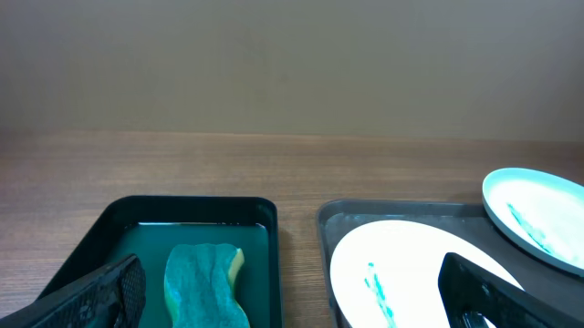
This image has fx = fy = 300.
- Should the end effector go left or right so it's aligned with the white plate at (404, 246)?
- right
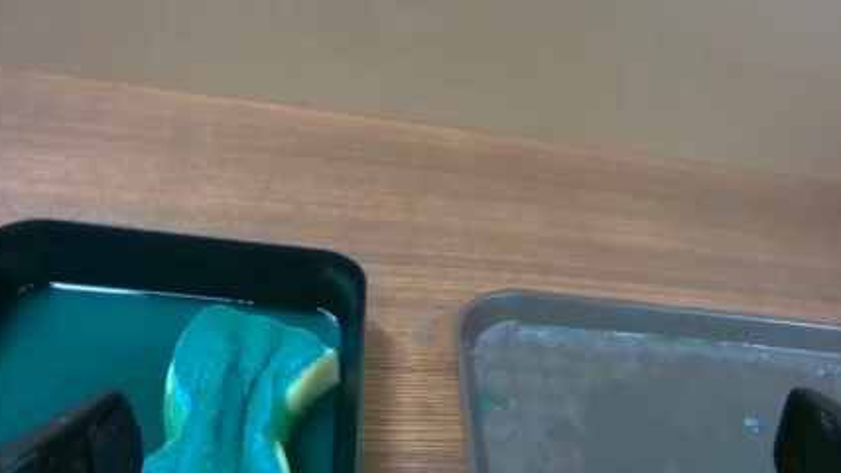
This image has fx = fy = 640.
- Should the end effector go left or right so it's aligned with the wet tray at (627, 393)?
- right
